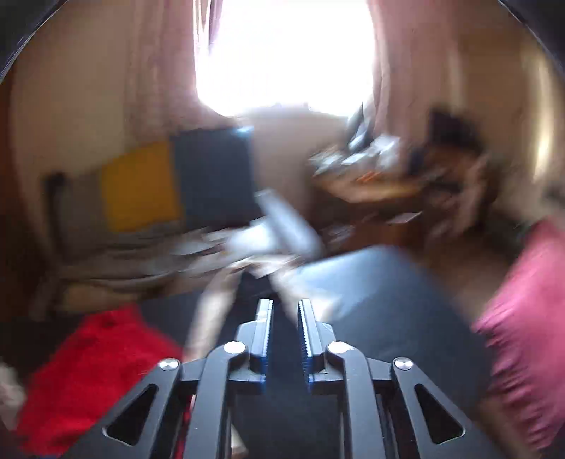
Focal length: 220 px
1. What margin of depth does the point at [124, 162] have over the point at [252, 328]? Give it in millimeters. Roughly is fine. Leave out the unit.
639
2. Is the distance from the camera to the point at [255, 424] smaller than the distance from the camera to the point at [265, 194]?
yes
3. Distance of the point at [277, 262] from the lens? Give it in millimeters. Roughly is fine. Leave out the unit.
560
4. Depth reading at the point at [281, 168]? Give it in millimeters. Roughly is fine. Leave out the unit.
1193
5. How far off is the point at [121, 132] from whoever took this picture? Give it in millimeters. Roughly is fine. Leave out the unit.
781
